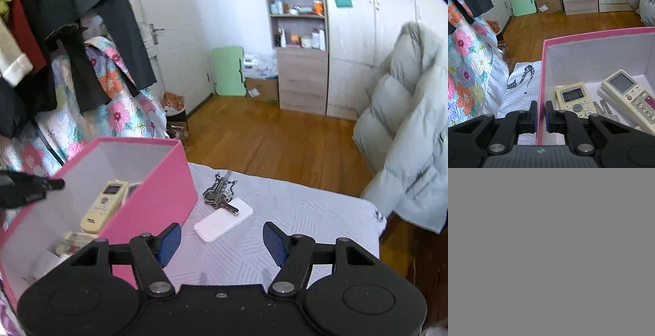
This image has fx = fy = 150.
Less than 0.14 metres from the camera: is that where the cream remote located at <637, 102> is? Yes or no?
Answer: no
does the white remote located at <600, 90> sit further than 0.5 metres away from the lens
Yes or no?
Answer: no
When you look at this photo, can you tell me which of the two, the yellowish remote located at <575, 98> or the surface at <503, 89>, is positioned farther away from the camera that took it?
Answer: When the yellowish remote located at <575, 98> and the surface at <503, 89> are compared by camera distance, the farther is the surface at <503, 89>.
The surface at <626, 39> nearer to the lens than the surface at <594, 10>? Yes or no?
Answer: yes
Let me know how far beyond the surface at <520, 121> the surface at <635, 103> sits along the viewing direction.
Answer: Along the optical axis, the surface at <635, 103> is offset behind the surface at <520, 121> by 0.109 metres.
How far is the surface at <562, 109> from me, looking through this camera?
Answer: The camera is separated from the surface at <562, 109> by 0.246 metres.
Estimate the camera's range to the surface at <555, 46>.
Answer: The depth of the surface at <555, 46> is 0.231 metres.
